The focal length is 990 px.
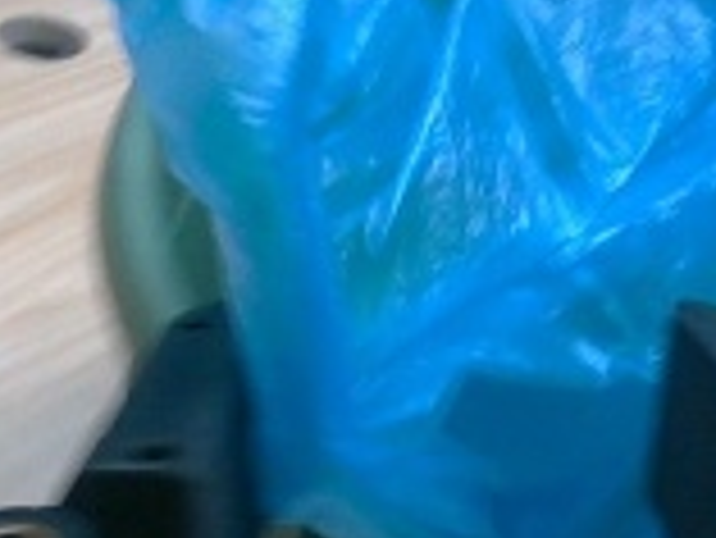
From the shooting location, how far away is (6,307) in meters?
0.405

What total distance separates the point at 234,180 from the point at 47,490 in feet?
0.904

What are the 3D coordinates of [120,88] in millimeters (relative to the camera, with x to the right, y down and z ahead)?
(-129, -97, 549)

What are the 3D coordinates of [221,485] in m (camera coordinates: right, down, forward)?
(-0.011, 0.017, 0.078)

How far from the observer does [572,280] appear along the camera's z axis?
0.448 feet

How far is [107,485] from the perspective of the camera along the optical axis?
0.073m

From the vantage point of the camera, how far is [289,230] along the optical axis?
96 mm

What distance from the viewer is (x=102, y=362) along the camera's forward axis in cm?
39.4

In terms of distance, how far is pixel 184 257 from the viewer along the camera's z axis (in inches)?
5.83

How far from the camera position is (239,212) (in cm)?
9.7

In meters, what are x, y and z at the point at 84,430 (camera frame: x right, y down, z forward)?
(-0.102, 0.060, 0.366)

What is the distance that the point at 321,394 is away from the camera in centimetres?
9.5

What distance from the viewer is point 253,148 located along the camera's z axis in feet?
0.320
